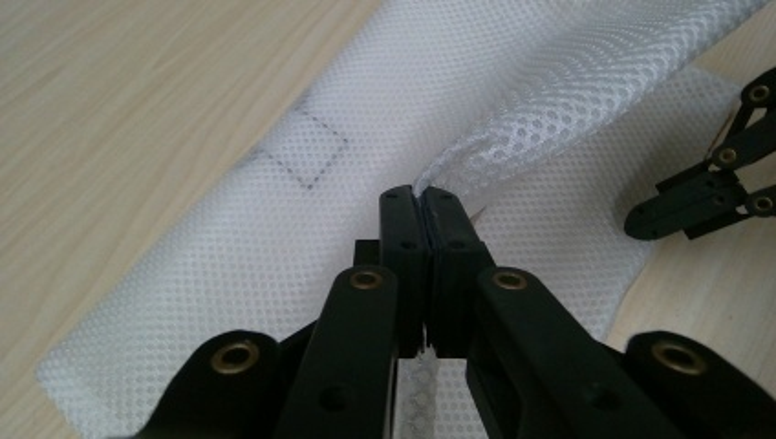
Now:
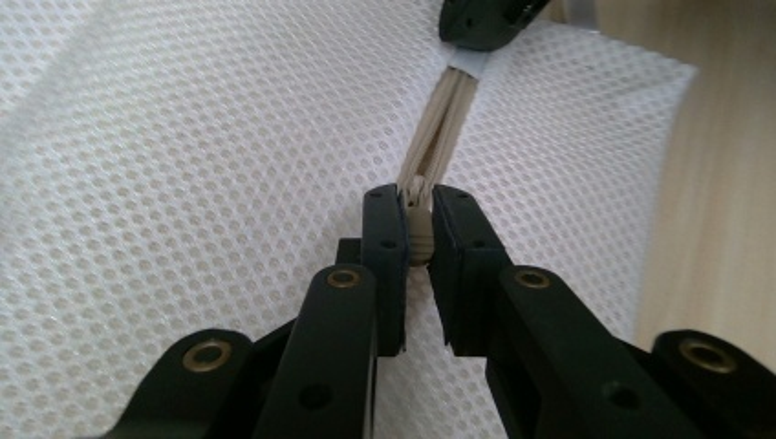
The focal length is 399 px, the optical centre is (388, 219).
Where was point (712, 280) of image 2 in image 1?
out of view
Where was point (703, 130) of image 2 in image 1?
out of view
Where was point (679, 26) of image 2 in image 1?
out of view
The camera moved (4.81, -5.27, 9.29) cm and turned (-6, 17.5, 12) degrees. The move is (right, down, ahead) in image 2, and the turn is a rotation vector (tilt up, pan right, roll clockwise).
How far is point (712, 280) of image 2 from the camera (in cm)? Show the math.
Match in image 1: out of view, so can't triangulate
Depth ≈ 13.7 cm
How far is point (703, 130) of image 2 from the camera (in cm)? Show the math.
Match in image 1: out of view, so can't triangulate
Depth ≈ 15.5 cm
